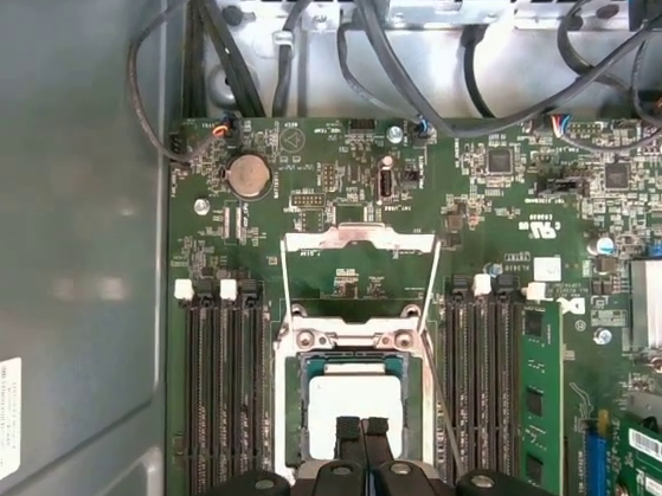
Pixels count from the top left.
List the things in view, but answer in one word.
Electronics
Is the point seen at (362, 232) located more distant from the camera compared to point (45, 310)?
yes
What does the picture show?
A gripper reaches toward the processor socket on a green circuit board inside a metal computer case.
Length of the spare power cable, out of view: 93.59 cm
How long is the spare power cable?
93.59 cm
